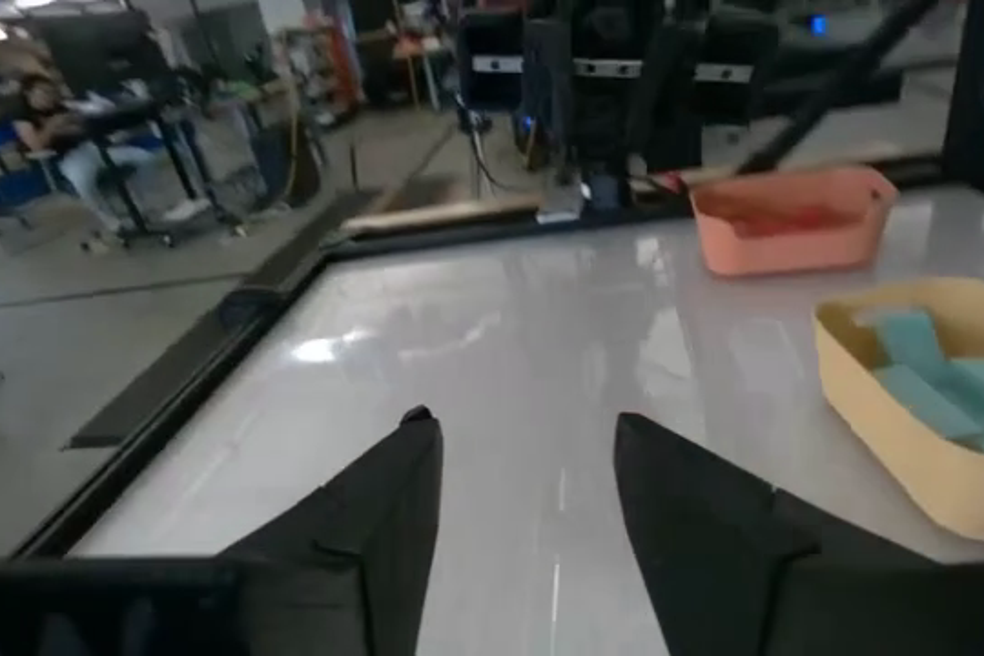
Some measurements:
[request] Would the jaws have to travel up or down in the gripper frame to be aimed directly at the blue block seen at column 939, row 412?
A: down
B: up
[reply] A: down
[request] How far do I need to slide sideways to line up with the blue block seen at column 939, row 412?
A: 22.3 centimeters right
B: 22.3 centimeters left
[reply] A: 22.3 centimeters right
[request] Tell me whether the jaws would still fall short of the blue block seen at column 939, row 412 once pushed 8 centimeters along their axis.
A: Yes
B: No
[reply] A: Yes
